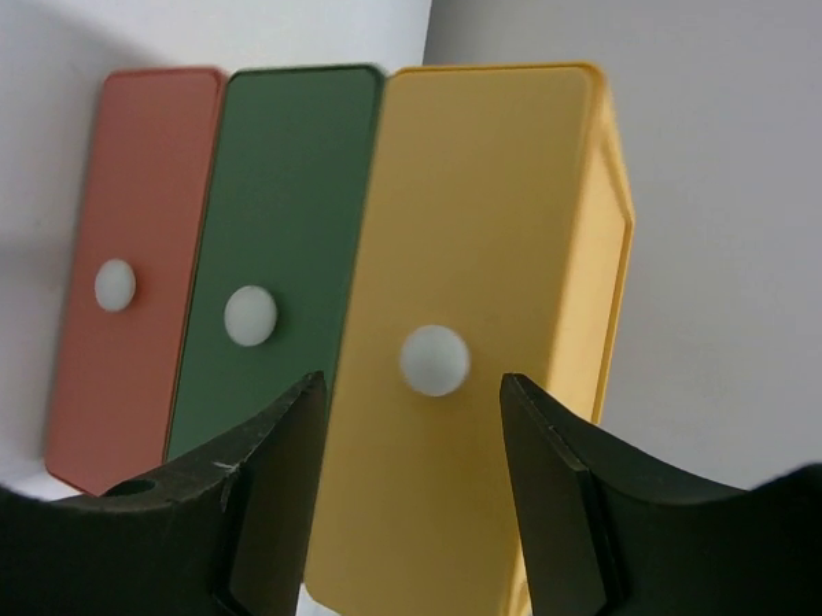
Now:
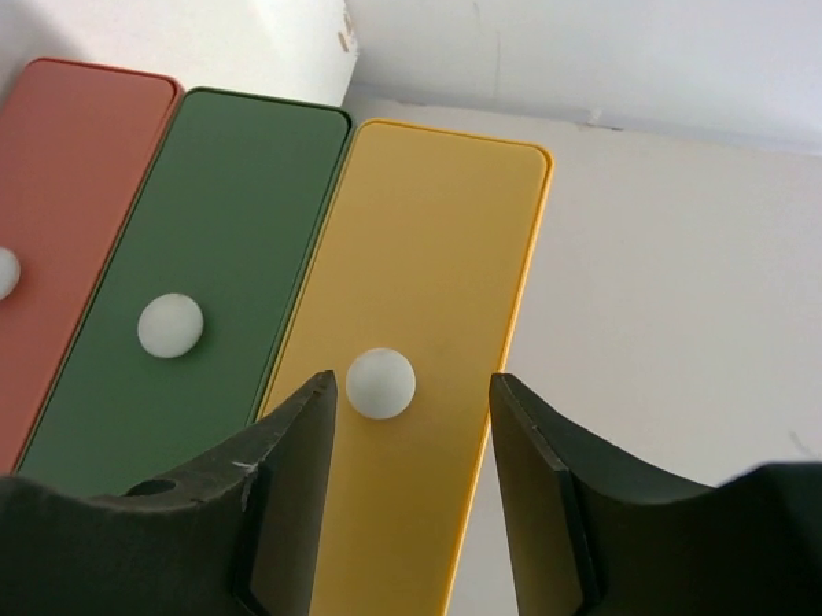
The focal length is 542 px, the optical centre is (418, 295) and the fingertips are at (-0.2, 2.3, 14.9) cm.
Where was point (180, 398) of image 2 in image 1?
[270, 381]
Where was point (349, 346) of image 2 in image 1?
[402, 324]
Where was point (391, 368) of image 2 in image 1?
[442, 344]
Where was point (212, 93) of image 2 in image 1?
[249, 76]
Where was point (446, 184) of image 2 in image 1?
[484, 134]
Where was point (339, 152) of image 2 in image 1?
[372, 114]
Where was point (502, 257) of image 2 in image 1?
[549, 210]
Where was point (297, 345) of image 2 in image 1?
[356, 327]
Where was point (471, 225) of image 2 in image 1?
[512, 177]
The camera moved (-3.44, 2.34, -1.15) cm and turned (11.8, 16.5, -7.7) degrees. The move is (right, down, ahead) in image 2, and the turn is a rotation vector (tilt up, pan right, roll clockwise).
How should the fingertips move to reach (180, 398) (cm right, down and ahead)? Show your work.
Same point in image 1: (270, 381)
Lens distortion: small
With the camera's turn undone = (270, 381) rotated by (-11.8, -16.5, 7.7) degrees = (46, 486)
Parallax in x = 46 − 180 = -134 px
Pixels from centre = 46 − 418 = -372 px
Depth = (focal length × move right − pixels from centre × move ahead) ÷ parallax = (542 × (-3.44) − (-372) × (-1.15)) ÷ (-134) = (-1864.48 − 427.8) ÷ (-134) = -2292.28 ÷ (-134) = 17.1 cm
Right of the camera = (x − centre x) × depth ÷ focal length = (180 − 418) × 17.1 ÷ 542 = -7.5 cm
Down from the camera = (y − centre y) × depth ÷ focal length = (398 − 295) × 17.1 ÷ 542 = 3.2 cm
Offset = (right, down, depth) − fingertips = (-7.5, 3.2, 17.1) − (-0.2, 2.3, 14.9) = (-7.3, 0.9, 2.2) cm
Would closing now pinch that exact spot? no
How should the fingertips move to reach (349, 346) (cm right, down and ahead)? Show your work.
Same point in image 1: (402, 324)
Lens distortion: small
With the camera's turn undone = (402, 324) rotated by (-11.8, -16.5, 7.7) degrees = (224, 430)
Parallax in x = 224 − 349 = -125 px
Pixels from centre = 224 − 418 = -194 px
Depth = (focal length × move right − pixels from centre × move ahead) ÷ parallax = (542 × (-3.44) − (-194) × (-1.15)) ÷ (-125) = (-1864.48 − 223.1) ÷ (-125) = -2087.58 ÷ (-125) = 16.7 cm
Right of the camera = (x − centre x) × depth ÷ focal length = (349 − 418) × 16.7 ÷ 542 = -2.1 cm
Down from the camera = (y − centre y) × depth ÷ focal length = (346 − 295) × 16.7 ÷ 542 = 1.6 cm
Offset = (right, down, depth) − fingertips = (-2.1, 1.6, 16.7) − (-0.2, 2.3, 14.9) = (-1.9, -0.7, 1.8) cm
Would closing now pinch that exact spot? no
